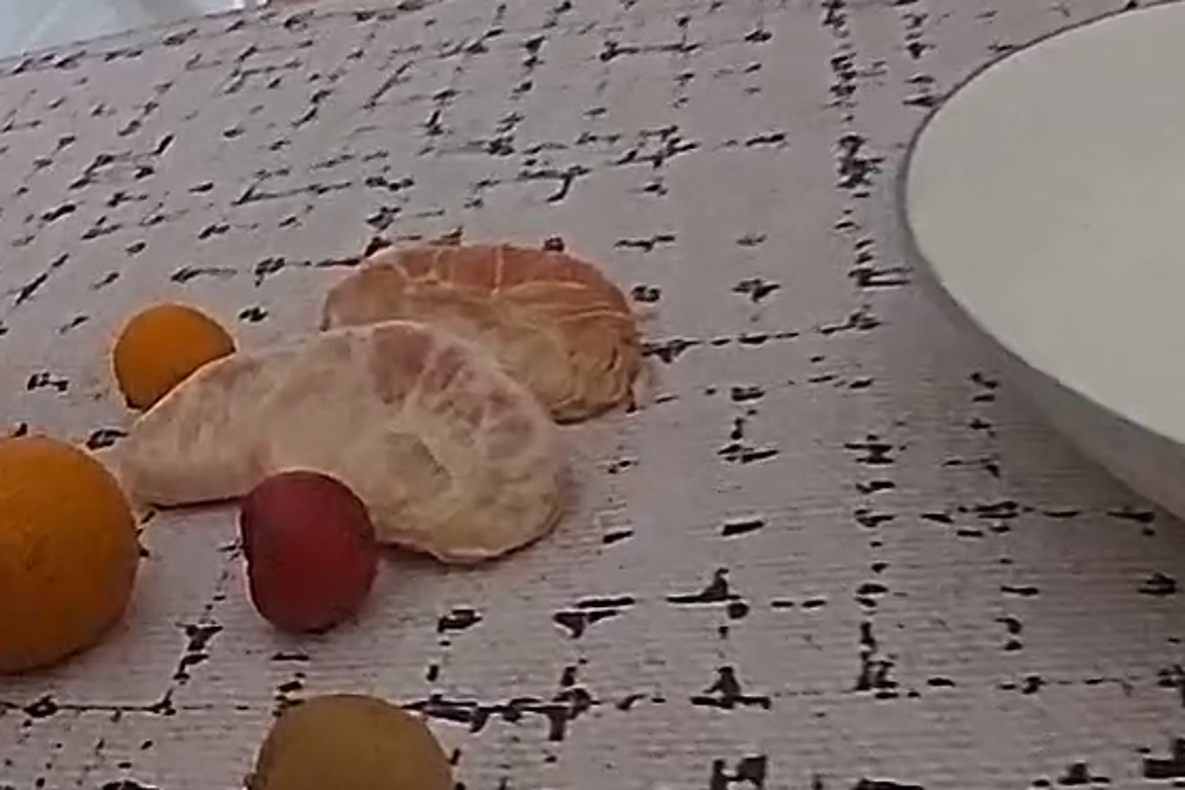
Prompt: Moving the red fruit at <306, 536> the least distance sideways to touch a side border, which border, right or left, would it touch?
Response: left

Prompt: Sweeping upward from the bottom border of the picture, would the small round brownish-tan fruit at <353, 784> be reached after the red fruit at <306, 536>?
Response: no

